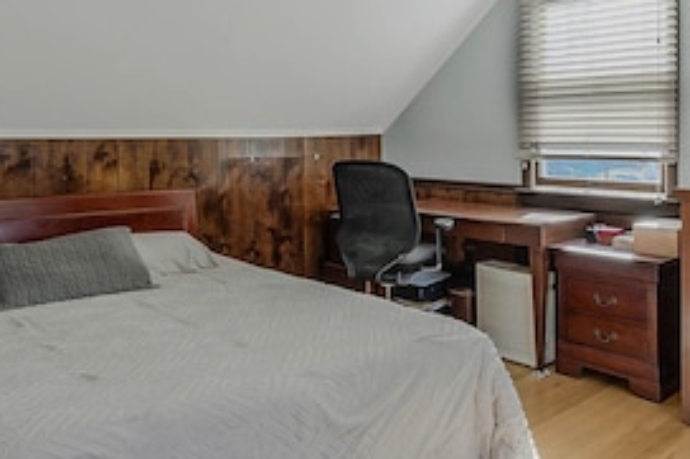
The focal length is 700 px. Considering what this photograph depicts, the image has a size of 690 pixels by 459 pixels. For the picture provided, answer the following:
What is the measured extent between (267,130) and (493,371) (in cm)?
247

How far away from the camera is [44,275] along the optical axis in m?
2.99

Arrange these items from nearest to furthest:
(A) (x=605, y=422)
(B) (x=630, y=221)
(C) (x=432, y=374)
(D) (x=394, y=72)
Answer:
(C) (x=432, y=374), (A) (x=605, y=422), (B) (x=630, y=221), (D) (x=394, y=72)

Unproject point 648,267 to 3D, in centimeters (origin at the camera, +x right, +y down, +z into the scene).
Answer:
(139, 16, 315)

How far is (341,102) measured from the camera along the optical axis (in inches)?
177

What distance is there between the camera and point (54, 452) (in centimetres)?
167

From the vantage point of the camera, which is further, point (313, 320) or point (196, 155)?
point (196, 155)

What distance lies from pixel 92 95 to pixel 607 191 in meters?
2.71

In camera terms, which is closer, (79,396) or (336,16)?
(79,396)

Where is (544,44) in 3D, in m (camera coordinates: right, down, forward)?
(1.16, -1.08, 3.91)

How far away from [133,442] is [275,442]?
37 cm

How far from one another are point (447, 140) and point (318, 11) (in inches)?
54.7

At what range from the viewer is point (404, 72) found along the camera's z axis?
14.7 ft

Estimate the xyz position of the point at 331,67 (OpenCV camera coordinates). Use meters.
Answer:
(-0.07, -0.98, 4.12)

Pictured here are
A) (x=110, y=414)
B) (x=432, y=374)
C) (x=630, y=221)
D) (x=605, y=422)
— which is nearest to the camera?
(x=110, y=414)

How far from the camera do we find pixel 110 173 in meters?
3.90

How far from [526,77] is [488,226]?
3.21 ft

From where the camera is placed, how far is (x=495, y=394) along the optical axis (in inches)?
96.7

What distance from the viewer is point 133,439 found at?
1763 millimetres

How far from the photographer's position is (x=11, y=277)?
2929mm

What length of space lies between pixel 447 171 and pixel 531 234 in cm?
121

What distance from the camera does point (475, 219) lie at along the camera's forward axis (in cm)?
377

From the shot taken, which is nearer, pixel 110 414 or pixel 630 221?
pixel 110 414
